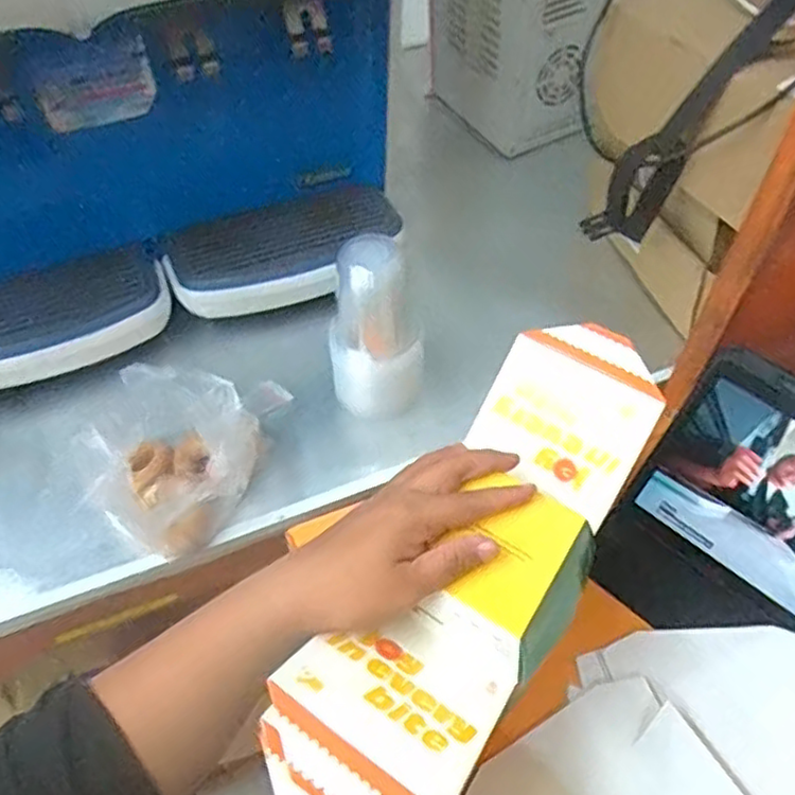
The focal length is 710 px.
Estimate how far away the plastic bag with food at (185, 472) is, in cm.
63.6
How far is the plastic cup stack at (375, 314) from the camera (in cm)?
66.6
